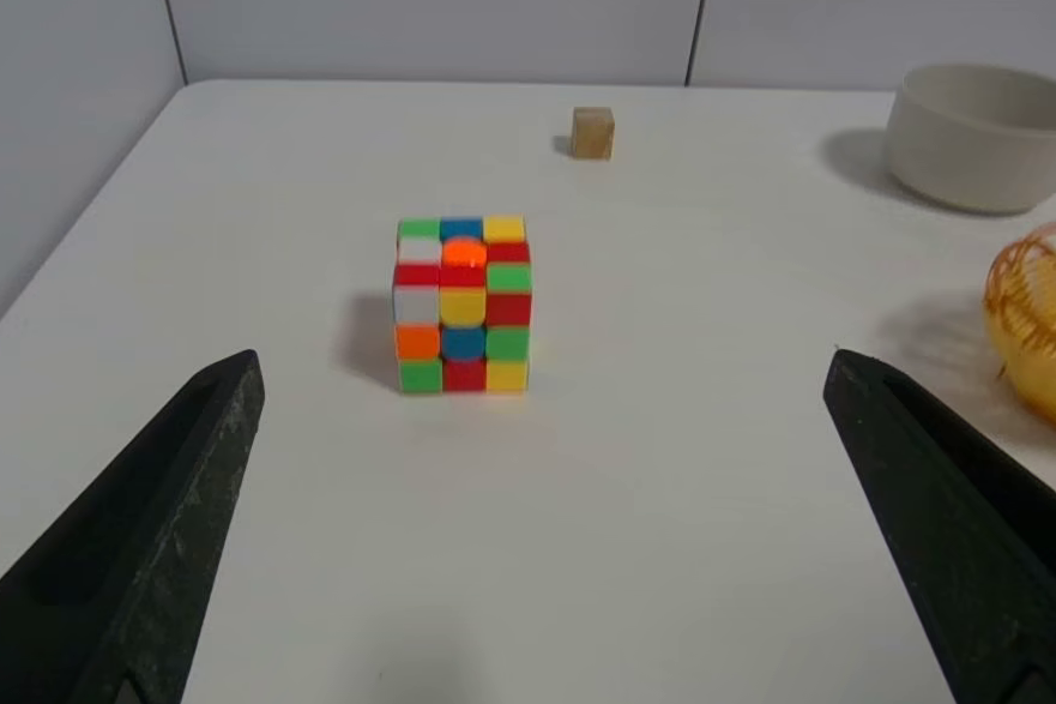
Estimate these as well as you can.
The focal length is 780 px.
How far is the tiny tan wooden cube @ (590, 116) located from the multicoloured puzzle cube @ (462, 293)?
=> 0.253 metres
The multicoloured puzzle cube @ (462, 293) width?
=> 0.054 metres
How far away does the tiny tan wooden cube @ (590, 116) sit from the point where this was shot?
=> 0.500 metres
